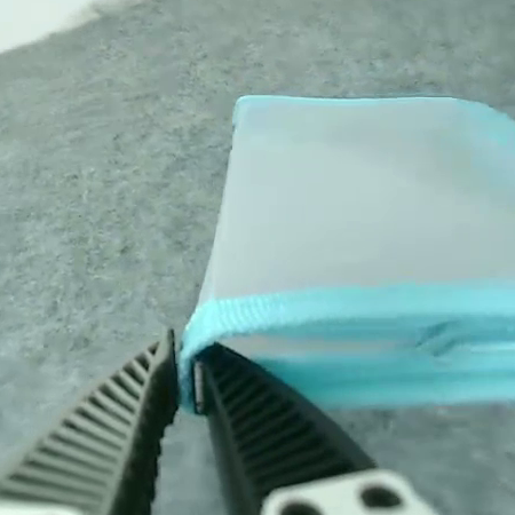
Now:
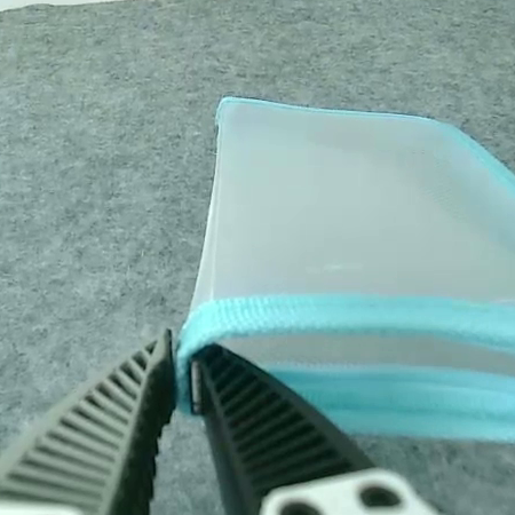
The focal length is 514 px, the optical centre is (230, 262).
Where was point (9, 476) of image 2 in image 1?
on the gripper
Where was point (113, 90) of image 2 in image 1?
[7, 148]
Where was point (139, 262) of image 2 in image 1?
[58, 310]
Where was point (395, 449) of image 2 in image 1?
hidden
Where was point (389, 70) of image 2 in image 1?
[266, 63]
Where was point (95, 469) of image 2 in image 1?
on the gripper
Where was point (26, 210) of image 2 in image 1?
out of view
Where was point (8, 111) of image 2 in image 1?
out of view
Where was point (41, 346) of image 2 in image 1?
out of view
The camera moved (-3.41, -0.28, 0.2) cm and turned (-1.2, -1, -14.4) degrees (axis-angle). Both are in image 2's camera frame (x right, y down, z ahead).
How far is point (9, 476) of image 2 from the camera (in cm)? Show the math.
Same point in image 1: it moves with the camera, so can't triangulate
Depth: about 8.1 cm
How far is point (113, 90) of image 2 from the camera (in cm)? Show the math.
Same point in image 1: (7, 148)
Lens distortion: small
With the camera's turn undone = (7, 148) rotated by (1.2, 1, 14.4) degrees = (53, 87)
Shift in x = 53 - 113 = -60 px
Pixels from centre = 53 - 230 = -177 px
Depth = (focal length * move right - pixels from centre * move ahead) / shift = (514 * (-3.41) - (-177) * 0.2) / (-60) = (-1752.74 - (-35.4)) / (-60) = -1717.34 / (-60) = 28.6 cm
